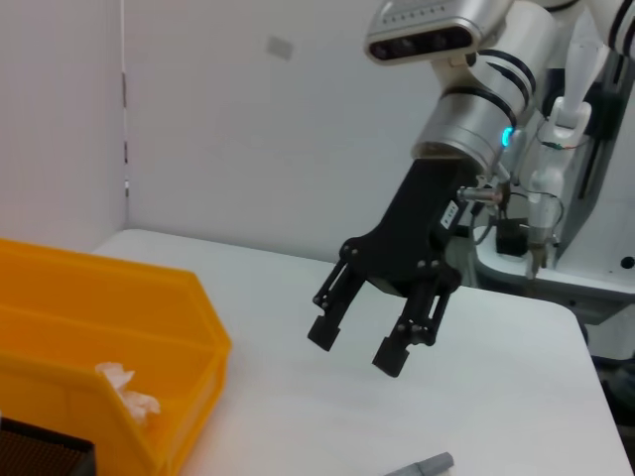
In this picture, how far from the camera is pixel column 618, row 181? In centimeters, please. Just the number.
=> 181.5
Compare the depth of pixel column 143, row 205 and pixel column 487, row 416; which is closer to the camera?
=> pixel column 487, row 416
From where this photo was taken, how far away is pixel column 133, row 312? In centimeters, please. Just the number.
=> 48.7
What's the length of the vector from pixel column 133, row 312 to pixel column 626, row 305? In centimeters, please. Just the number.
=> 182.5
